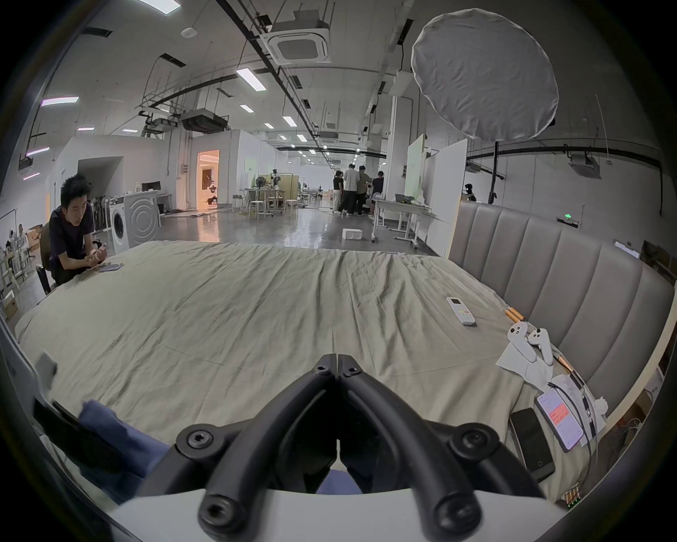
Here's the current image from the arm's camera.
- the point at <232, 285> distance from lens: 56.5cm
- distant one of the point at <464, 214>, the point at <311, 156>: The point at <311, 156>
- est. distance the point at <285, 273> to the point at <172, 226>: 525.0cm
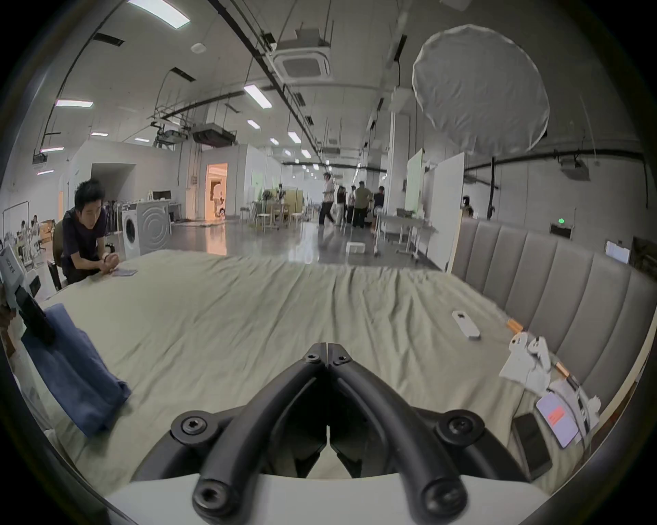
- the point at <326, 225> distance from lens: 659.8cm
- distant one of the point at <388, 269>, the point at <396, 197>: The point at <396, 197>
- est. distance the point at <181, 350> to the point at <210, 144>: 807.0cm
